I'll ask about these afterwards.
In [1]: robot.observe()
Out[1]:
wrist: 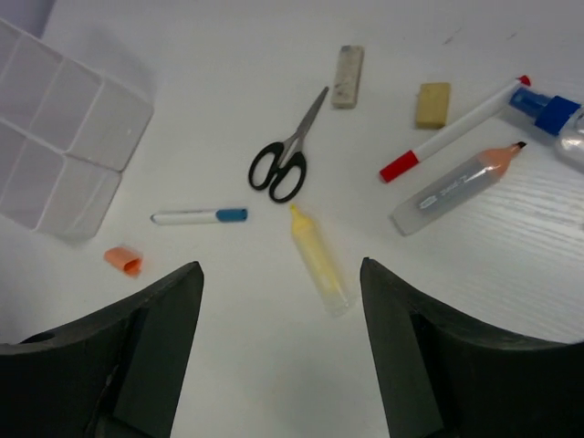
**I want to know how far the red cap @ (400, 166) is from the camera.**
0.280 m

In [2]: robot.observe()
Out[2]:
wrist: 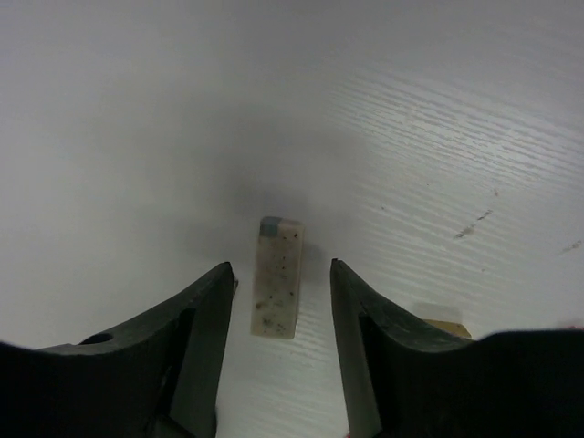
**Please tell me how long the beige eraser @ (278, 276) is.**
0.054 m

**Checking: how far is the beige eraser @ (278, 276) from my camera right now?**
0.155 m

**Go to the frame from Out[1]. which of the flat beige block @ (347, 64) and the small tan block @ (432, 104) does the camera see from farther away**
The flat beige block

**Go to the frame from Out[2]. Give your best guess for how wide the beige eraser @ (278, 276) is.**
0.020 m

